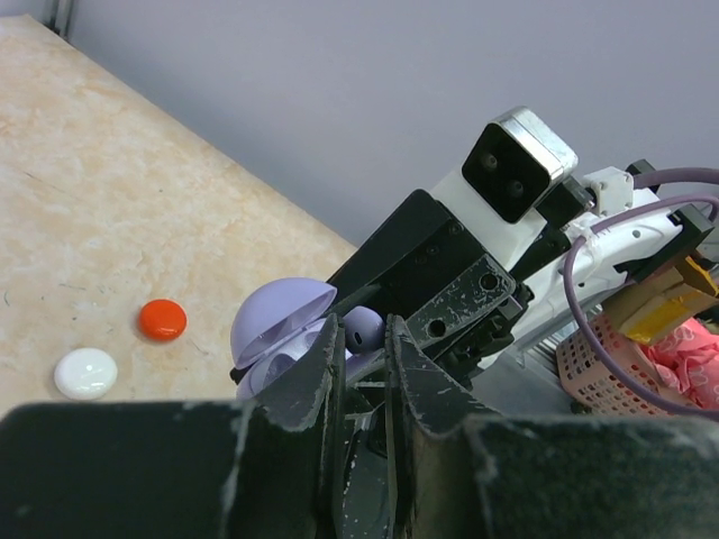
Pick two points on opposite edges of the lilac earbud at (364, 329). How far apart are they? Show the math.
True size ≈ 1.5 cm
Edges: (362, 306), (366, 352)
Size in pixels = √((366 - 362)² + (352 - 306)²) = 46 px
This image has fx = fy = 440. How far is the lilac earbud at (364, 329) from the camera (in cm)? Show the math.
Depth = focal length × true size / size in pixels = 440 × 1.5 / 46 = 14.3 cm
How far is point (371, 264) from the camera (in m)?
0.204
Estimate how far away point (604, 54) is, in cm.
59.9
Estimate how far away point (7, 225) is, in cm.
45.3
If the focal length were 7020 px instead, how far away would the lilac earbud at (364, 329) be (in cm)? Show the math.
Depth = focal length × true size / size in pixels = 7020 × 1.5 / 46 = 228.9 cm
